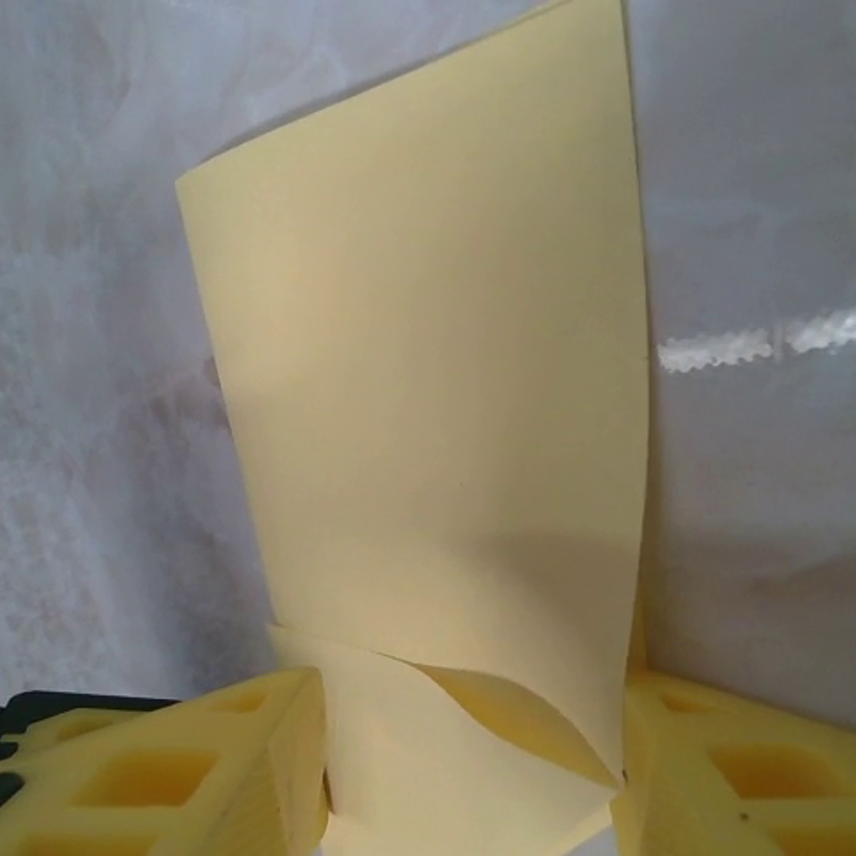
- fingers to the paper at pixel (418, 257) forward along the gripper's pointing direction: 0.036 metres
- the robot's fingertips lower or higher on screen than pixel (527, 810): higher
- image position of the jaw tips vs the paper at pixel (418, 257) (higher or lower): lower
